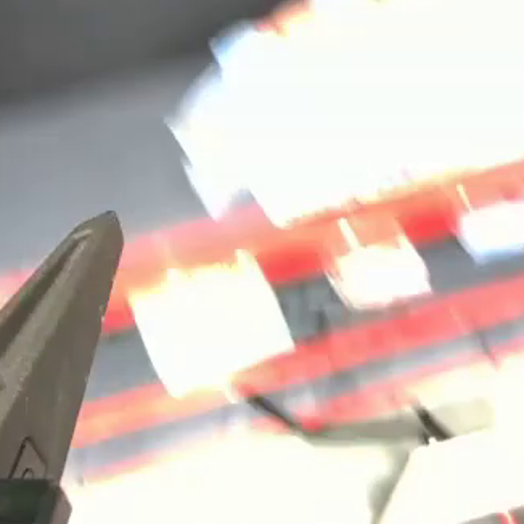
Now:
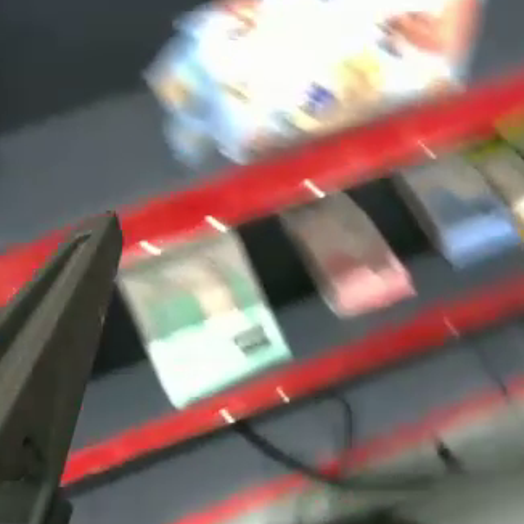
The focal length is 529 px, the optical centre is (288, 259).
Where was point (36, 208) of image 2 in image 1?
[23, 246]
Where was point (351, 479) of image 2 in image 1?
[335, 437]
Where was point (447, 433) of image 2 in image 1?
[434, 400]
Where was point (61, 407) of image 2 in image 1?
on the gripper
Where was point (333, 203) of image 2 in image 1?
hidden
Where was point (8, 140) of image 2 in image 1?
out of view
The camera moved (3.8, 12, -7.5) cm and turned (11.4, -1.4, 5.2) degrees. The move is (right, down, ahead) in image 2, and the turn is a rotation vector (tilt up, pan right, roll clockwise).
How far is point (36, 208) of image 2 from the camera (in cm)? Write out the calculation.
Match in image 1: (23, 246)
Lens distortion: small
With the camera's turn undone = (23, 246) rotated by (-11.4, 1.4, -5.2) degrees = (39, 376)
Parallax in y = 376 − 208 = 168 px
Pixels from centre = 376 − 259 = 117 px
Depth = (focal length × move down − pixels from centre × move ahead) ÷ parallax = (529 × 12 − 117 × (-7.5)) ÷ 168 = (6348 − (-877.5)) ÷ 168 = 7225.5 ÷ 168 = 43.0 cm
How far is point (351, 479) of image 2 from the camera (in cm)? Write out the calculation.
Match in image 1: (335, 437)
Lens distortion: small
With the camera's turn undone = (335, 437) rotated by (-11.4, 1.4, -5.2) degrees = (376, 559)
Parallax in y = 559 − 479 = 80 px
Pixels from centre = 559 − 259 = 300 px
Depth = (focal length × move down − pixels from centre × move ahead) ÷ parallax = (529 × 12 − 300 × (-7.5)) ÷ 80 = (6348 − (-2250)) ÷ 80 = 8598 ÷ 80 = 107.5 cm
